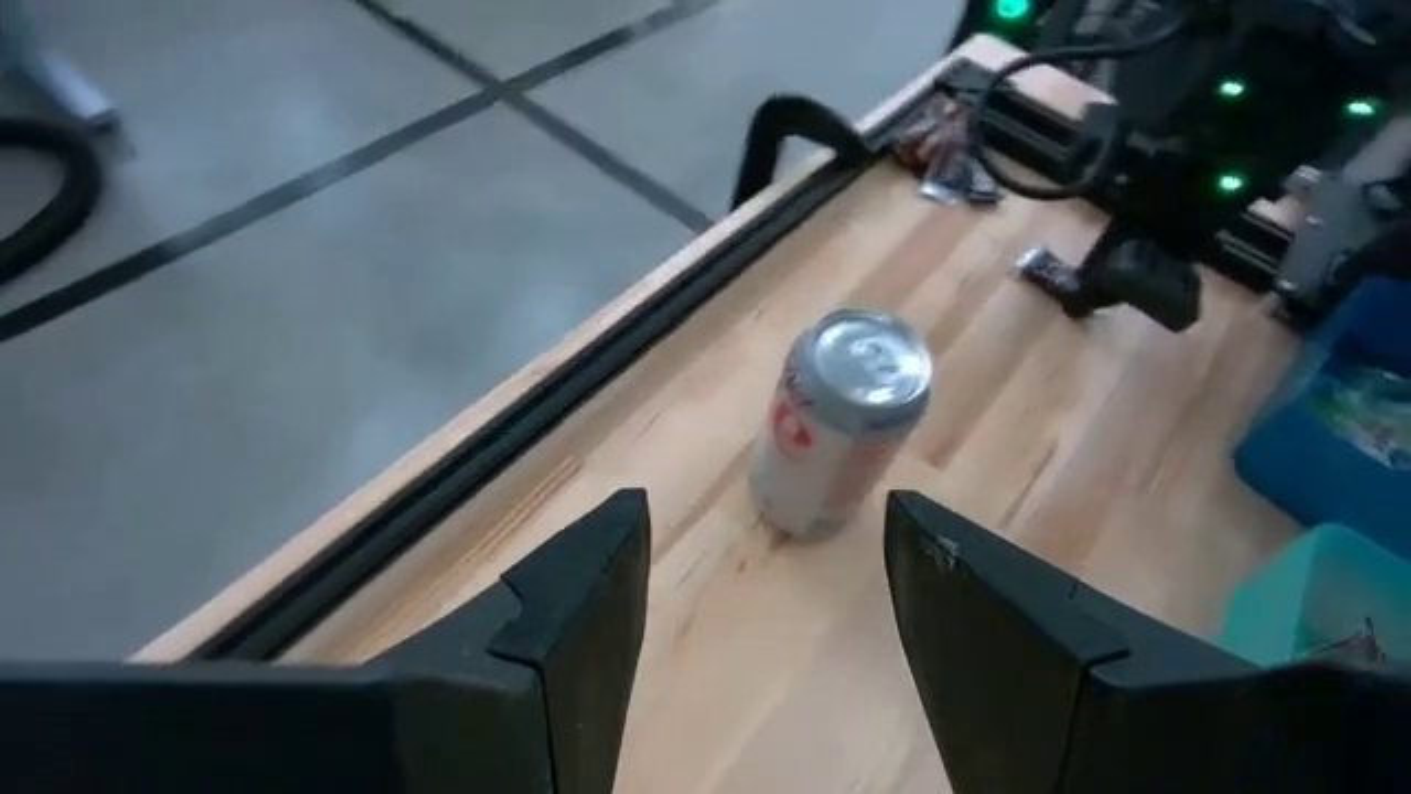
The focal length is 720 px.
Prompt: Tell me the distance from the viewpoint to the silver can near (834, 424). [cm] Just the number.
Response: 30.3

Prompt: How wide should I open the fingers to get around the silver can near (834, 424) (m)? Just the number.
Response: 0.059

